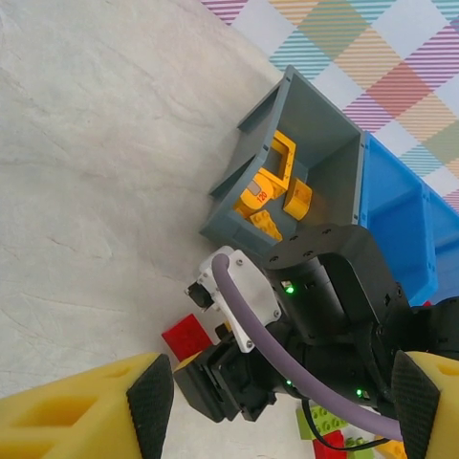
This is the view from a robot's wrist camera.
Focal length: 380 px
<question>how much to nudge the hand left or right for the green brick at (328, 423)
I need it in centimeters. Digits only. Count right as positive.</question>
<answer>+5.6</answer>
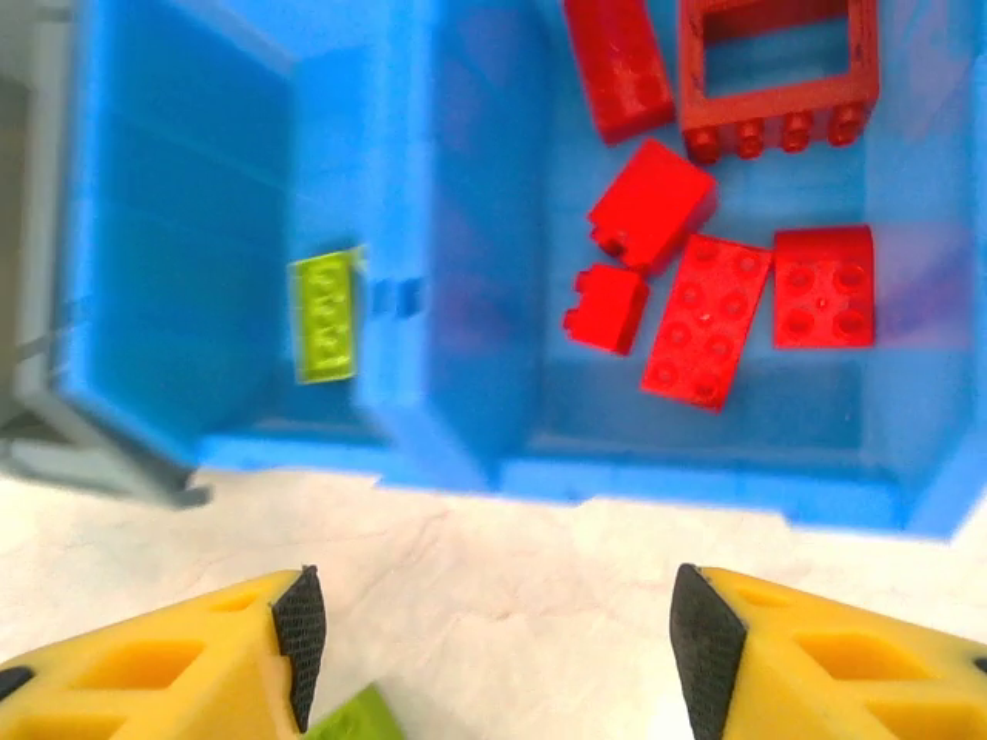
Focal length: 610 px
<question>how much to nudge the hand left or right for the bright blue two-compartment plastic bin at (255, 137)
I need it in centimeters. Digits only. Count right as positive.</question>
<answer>-12.4</answer>
